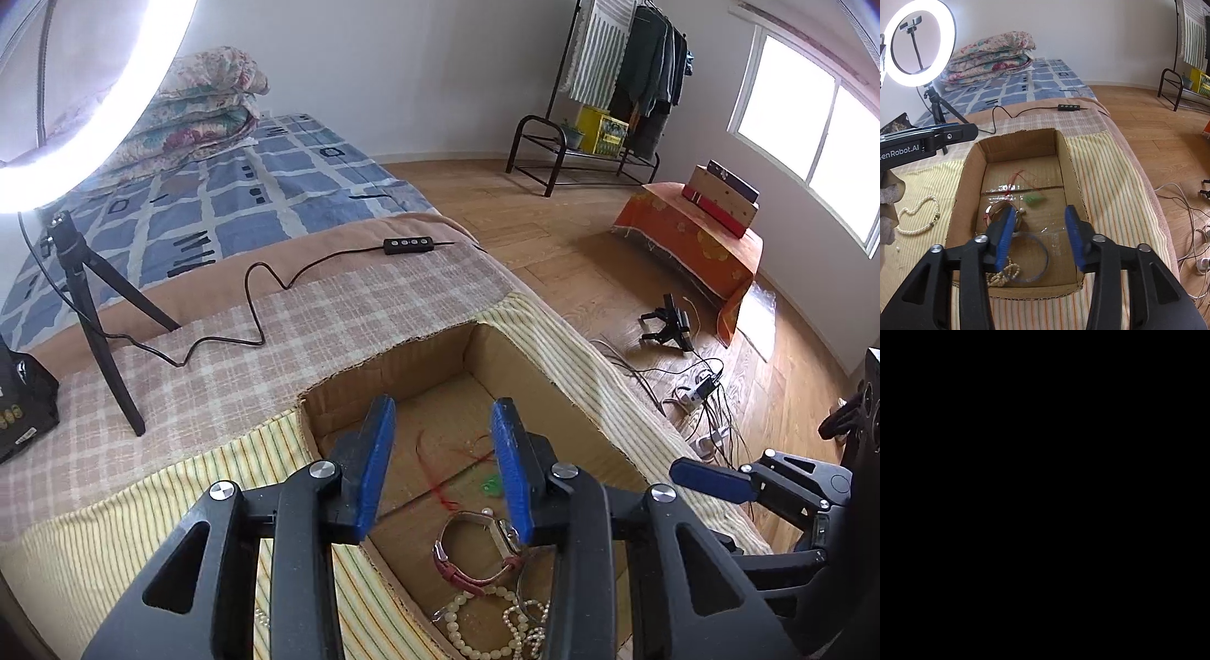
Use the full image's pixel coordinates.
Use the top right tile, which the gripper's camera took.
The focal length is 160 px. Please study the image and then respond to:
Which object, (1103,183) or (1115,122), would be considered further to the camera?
(1115,122)

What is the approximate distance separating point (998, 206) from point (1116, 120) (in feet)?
3.309

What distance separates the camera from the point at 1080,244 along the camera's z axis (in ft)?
0.246

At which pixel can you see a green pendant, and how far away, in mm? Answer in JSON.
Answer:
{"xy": [1033, 199], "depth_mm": 253}

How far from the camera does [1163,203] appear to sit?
1.747 ft

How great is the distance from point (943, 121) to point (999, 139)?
0.893ft

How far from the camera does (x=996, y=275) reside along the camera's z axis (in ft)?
0.540

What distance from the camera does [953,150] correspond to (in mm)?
384

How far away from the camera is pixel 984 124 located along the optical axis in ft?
1.476

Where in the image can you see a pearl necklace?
(919,215)

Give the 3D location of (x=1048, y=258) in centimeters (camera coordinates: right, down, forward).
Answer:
(0.6, 12.7, 18.4)

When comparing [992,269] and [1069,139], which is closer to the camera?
[992,269]

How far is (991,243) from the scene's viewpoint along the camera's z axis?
7.2cm

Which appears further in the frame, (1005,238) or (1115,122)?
(1115,122)

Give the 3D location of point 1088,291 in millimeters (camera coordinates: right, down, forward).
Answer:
(59, 167, 150)

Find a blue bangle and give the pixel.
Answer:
(1040, 256)

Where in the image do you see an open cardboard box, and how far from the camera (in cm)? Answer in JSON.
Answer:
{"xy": [1068, 162], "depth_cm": 23.3}

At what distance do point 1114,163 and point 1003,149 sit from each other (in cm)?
22.1

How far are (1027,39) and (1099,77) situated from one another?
92.7 cm

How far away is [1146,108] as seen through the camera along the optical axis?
1.093 m

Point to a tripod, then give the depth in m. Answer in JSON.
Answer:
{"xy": [937, 106], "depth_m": 0.341}

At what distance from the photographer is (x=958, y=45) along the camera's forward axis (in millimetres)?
767
